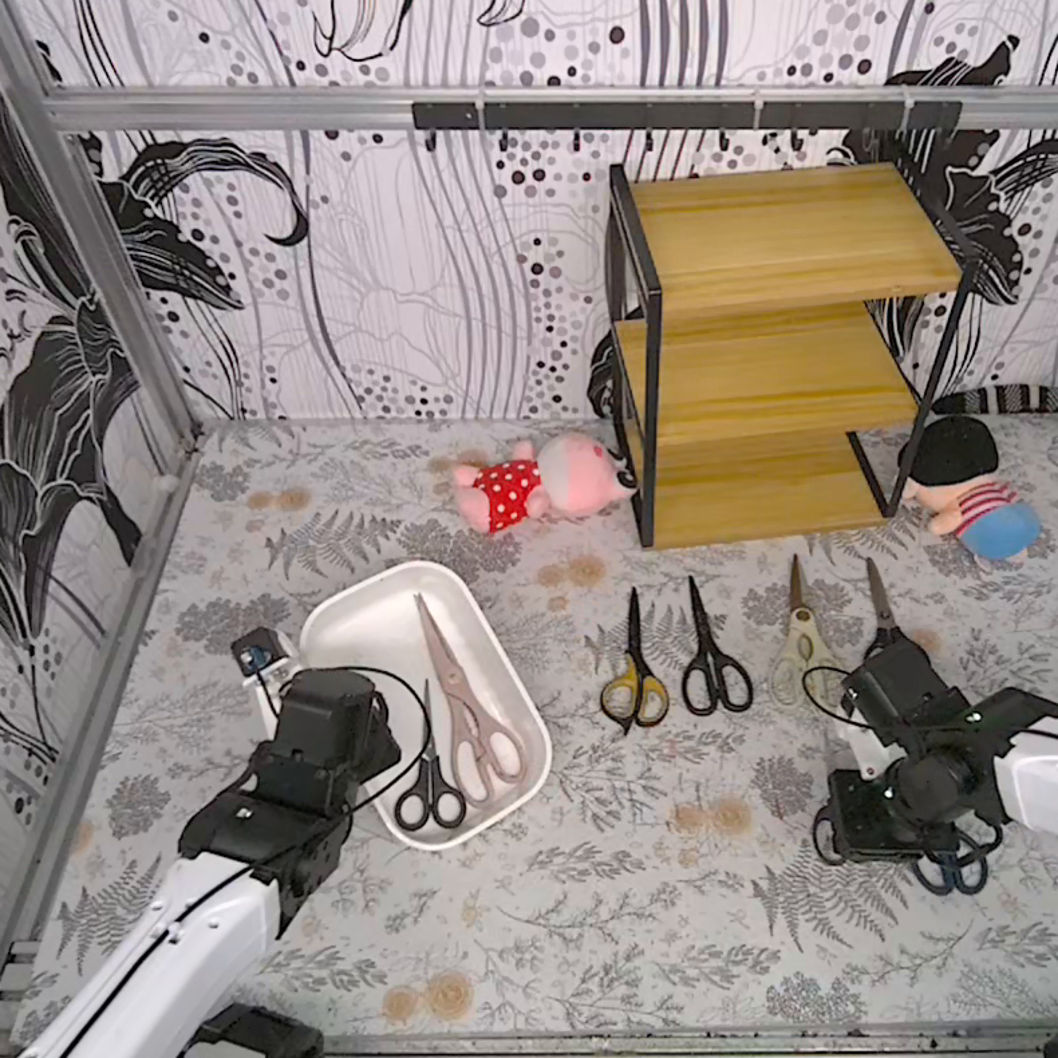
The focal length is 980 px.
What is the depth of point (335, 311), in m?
1.15
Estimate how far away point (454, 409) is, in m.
1.26
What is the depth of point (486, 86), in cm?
94.1
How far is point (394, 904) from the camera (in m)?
0.86
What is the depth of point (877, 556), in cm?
110.7
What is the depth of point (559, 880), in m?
0.88
